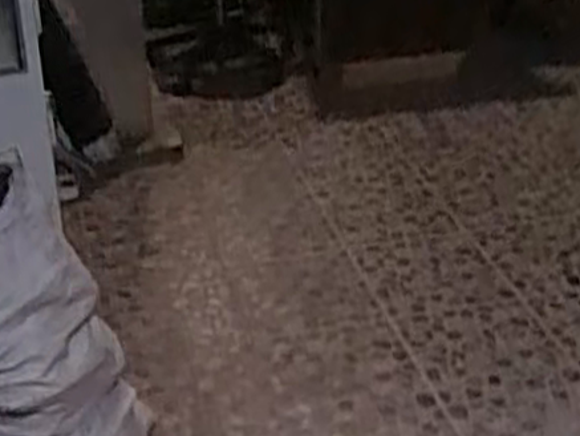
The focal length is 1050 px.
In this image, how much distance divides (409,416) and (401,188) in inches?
33.21

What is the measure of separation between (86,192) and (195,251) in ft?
1.315

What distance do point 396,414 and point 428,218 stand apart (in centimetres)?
72.0

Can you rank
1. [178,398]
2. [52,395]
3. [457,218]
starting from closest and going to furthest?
[52,395] → [178,398] → [457,218]

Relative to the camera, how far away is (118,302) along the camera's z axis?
2359mm

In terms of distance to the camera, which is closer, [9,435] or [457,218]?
[9,435]

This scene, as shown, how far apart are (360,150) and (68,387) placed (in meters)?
1.468

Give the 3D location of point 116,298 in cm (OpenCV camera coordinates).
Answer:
(-39.3, 18.2, 235.7)

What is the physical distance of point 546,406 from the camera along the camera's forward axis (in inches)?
82.46

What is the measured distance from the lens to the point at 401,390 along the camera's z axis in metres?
2.137

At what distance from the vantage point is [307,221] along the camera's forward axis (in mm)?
2463

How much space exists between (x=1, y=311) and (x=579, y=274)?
1.404 m

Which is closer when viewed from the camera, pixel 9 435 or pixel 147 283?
pixel 9 435

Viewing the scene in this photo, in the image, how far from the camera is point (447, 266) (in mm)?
2461

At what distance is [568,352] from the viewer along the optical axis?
2214 millimetres

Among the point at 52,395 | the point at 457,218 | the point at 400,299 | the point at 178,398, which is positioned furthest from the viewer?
the point at 457,218

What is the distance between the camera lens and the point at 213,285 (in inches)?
95.63

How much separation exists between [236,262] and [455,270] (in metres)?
0.503

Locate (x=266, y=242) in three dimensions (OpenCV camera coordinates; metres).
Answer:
(-0.056, 0.058, 2.475)

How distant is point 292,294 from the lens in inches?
93.56

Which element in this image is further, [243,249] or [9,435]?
[243,249]

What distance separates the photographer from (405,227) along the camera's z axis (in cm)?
264.5

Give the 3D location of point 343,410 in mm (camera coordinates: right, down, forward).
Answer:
(103, 374, 2055)
